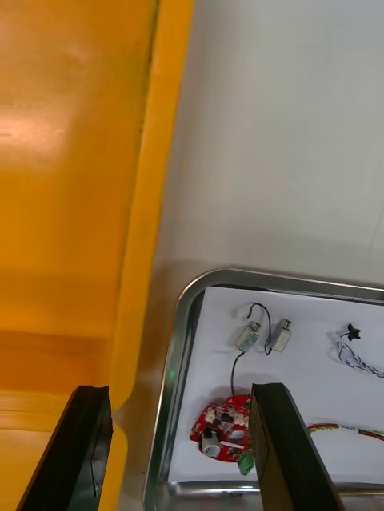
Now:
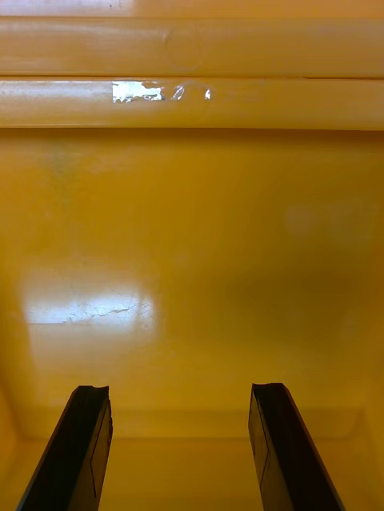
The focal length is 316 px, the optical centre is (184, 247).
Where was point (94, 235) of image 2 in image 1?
out of view
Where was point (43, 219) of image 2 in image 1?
out of view
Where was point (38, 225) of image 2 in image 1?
out of view
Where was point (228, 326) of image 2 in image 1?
out of view
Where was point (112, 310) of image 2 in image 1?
out of view
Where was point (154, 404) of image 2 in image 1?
out of view
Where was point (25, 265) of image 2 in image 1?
out of view
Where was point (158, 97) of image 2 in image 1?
out of view
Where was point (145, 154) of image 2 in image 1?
out of view
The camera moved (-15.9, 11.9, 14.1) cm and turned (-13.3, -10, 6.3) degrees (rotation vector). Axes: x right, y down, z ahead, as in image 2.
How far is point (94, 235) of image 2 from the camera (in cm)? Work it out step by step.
In image 1: out of view, so can't triangulate
Depth ~ 19.2 cm
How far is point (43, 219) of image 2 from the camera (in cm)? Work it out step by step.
In image 1: out of view, so can't triangulate
Depth ~ 18.8 cm
